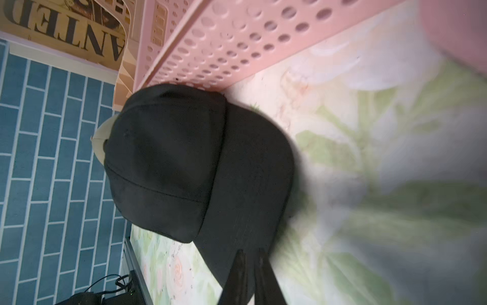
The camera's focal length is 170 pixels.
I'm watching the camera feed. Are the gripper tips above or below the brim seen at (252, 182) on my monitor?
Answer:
below
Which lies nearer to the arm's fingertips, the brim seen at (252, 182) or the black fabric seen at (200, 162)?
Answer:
the brim
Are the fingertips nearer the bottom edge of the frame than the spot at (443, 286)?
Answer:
no
